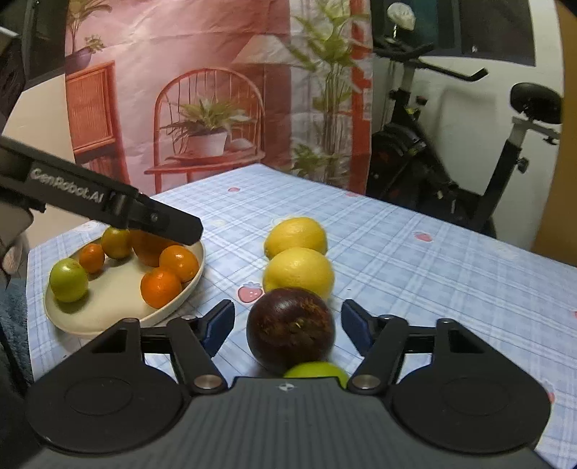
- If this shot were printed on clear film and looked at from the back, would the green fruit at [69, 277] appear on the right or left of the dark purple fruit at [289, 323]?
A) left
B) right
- B) right
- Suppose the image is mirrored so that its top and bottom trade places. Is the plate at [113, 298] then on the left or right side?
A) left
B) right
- A) left
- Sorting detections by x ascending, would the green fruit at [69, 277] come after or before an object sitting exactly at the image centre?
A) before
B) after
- A) before
